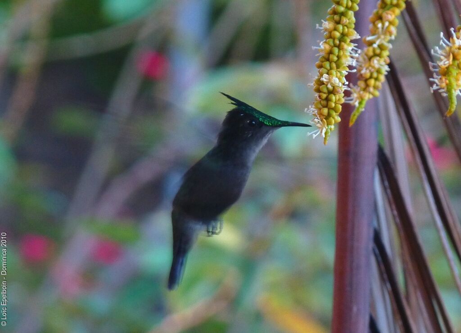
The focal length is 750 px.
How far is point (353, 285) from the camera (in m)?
0.253
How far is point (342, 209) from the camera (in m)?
0.257
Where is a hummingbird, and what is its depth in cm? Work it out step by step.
Pixel: (217, 179)
Edges: (168, 286), (259, 110)
Apparent size = sqrt((259 - 168)^2 + (286 - 110)^2) = 198 px
Real size: about 7.7 cm
Distance from the camera = focal length * real size / apparent size = 750 * 7.7 / 198 = 29.2 cm
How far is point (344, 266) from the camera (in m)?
0.255
